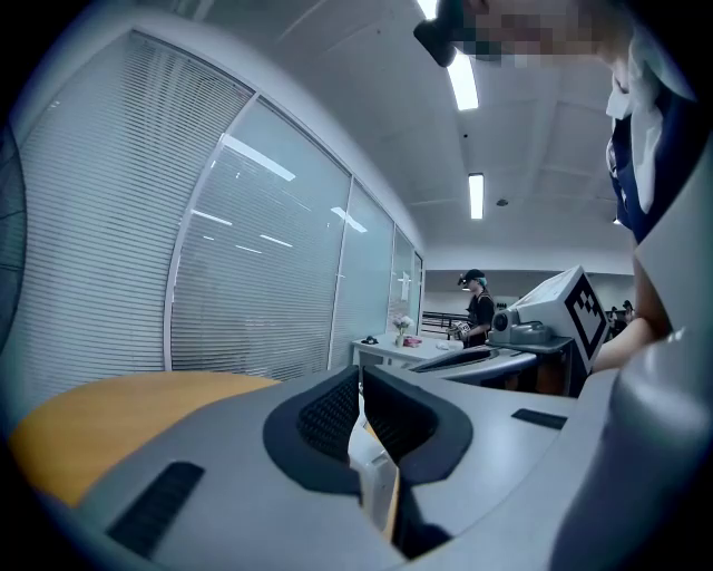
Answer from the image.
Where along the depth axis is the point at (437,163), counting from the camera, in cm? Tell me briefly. The range from the camera to the point at (437,163) is 226.1 cm.
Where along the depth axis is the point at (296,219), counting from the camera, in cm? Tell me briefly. The range from the camera to the point at (296,219) is 105.2 cm.
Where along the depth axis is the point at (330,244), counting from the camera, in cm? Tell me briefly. The range from the camera to the point at (330,244) is 133.1 cm.
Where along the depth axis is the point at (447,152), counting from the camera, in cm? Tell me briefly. The range from the camera to the point at (447,152) is 200.6 cm.
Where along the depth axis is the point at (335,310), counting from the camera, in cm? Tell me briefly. The range from the camera to the point at (335,310) is 141.0 cm.
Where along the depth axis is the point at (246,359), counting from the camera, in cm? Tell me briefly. The range from the camera to the point at (246,359) is 81.1 cm.
